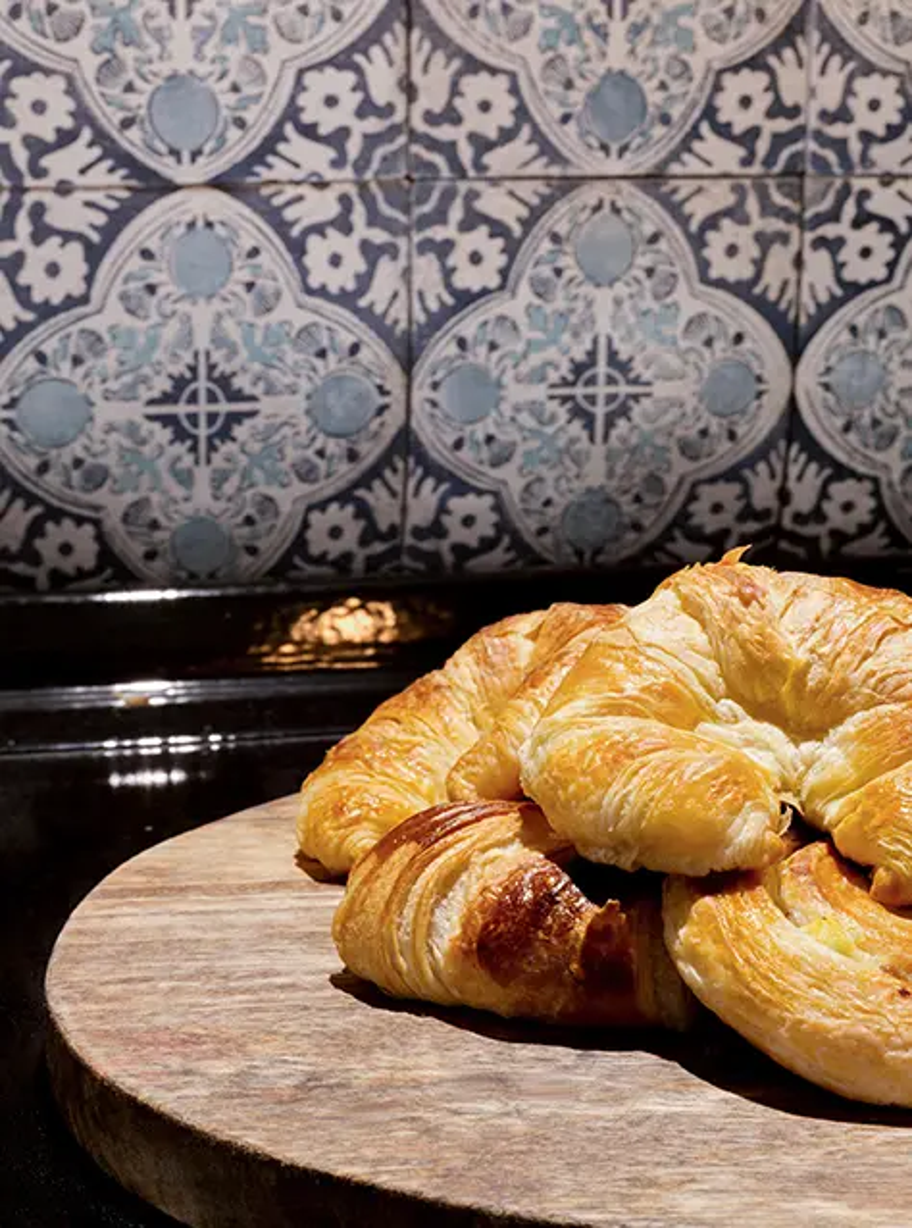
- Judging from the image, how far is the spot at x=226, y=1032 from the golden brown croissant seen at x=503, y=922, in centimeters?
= 8.6
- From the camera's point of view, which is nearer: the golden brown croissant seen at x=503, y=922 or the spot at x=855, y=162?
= golden brown croissant seen at x=503, y=922
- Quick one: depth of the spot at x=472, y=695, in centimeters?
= 97.4
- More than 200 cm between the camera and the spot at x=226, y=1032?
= no
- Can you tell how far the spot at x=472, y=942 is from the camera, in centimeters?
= 84.9
